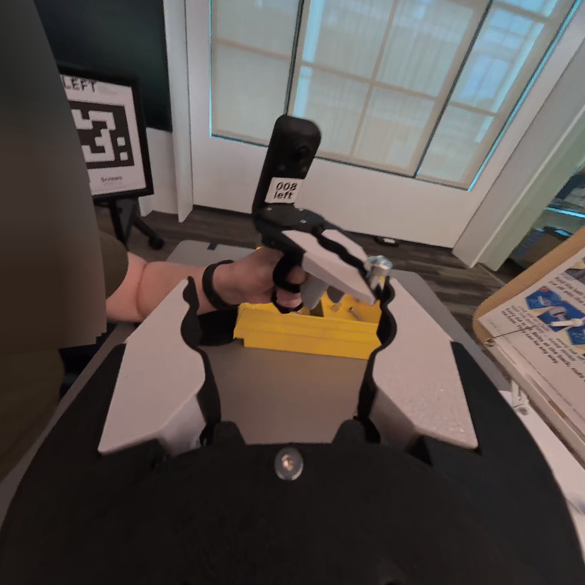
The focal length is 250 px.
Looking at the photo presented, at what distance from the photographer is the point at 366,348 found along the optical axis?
0.449 m

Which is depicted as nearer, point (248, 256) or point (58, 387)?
point (248, 256)

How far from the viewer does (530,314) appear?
0.341m

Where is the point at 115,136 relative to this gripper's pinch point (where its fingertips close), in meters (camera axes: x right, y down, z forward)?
(-0.487, -0.418, 0.525)

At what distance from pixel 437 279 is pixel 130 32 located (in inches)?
111.19

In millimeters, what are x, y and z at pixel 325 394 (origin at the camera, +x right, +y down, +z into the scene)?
(53, 167, 400)

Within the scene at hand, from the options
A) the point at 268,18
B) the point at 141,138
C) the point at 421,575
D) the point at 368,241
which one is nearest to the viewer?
the point at 421,575

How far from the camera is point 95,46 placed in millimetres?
977

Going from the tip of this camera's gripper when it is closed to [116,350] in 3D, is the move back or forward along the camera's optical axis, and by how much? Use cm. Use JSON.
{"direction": "back", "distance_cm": 7.1}

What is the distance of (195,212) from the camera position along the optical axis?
2.732 meters

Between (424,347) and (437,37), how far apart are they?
3295 mm

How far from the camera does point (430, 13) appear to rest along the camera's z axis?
2.061 meters

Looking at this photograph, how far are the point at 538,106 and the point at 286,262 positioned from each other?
3.746 meters

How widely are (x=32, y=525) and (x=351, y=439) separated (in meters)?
0.063

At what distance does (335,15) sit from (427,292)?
2646 millimetres

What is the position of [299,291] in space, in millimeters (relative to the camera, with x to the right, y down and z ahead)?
(6, -1, 235)

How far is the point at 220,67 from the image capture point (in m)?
2.176

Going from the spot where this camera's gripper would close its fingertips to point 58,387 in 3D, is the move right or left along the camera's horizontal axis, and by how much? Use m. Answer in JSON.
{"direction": "left", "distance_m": 0.291}

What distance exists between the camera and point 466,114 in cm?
249.4

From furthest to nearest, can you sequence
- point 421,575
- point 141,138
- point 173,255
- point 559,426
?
point 141,138
point 173,255
point 559,426
point 421,575

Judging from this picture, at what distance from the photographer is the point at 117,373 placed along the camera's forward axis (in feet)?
0.242

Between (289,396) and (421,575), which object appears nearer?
(421,575)

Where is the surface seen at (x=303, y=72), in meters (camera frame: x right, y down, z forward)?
(0.101, -2.004, 2.234)

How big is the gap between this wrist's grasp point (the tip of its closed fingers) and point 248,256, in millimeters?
144

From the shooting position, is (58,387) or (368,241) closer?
(58,387)

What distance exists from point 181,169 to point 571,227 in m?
4.416

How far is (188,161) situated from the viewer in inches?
95.94
